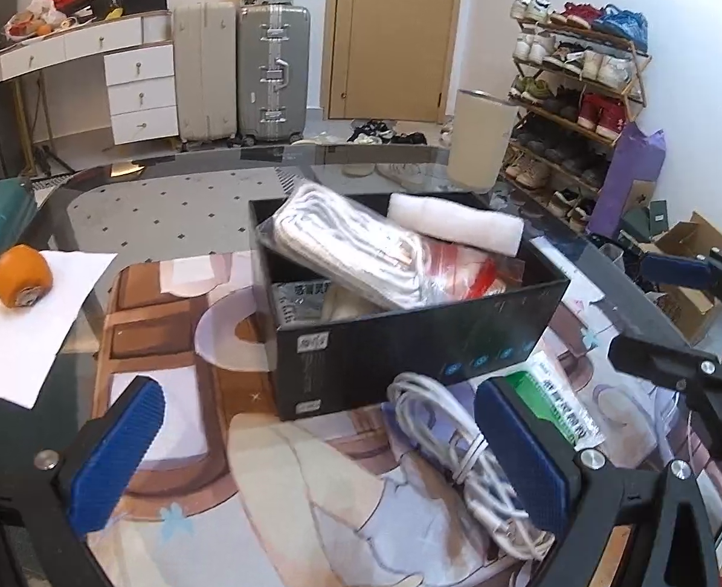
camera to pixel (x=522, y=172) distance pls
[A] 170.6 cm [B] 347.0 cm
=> A
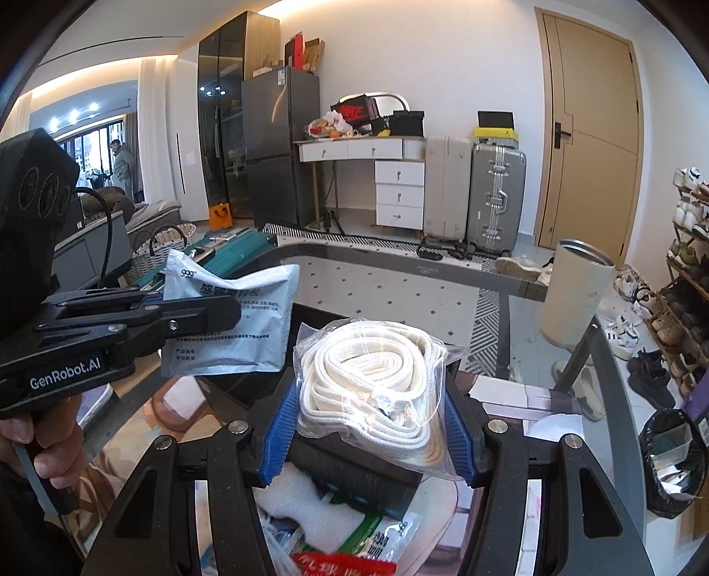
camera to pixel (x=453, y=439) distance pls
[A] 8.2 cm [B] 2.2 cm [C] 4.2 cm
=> A
